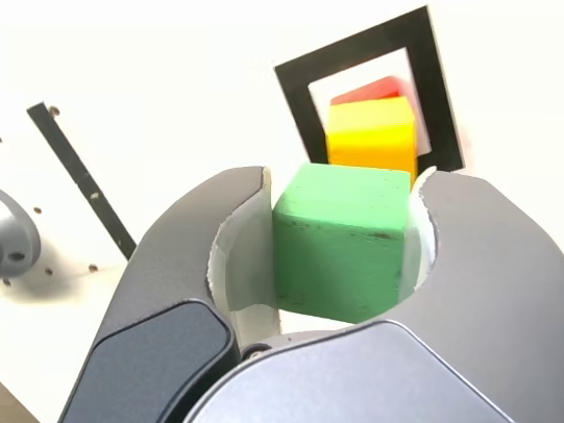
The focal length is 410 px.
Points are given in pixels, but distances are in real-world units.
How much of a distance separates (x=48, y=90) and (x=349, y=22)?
219 mm

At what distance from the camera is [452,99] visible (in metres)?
0.255

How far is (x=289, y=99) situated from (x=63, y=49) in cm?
16.1

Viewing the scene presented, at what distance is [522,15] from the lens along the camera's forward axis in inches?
8.94

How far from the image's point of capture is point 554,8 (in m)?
0.224

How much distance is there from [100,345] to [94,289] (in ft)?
1.174

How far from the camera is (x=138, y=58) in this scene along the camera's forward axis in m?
0.271

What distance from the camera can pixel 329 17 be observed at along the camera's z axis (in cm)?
24.2

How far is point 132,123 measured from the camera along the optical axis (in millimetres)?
295

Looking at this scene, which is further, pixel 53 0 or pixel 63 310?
pixel 63 310

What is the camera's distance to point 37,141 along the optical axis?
1.034 feet

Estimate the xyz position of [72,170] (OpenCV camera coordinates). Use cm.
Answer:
(-17.0, -3.3, 32.4)

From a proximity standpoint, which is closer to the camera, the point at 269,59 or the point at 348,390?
the point at 348,390

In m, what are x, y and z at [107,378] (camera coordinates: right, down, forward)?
(-0.027, 0.026, 0.063)

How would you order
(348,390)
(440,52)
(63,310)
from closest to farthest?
(348,390) → (440,52) → (63,310)

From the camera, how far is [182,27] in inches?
10.12

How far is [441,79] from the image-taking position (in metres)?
0.250

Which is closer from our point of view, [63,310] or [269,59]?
[269,59]

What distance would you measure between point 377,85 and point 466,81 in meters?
0.053

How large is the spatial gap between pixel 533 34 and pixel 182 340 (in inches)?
10.17

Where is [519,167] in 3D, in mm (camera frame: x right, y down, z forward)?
(156, -29, 269)

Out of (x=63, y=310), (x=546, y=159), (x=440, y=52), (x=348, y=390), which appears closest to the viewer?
(x=348, y=390)
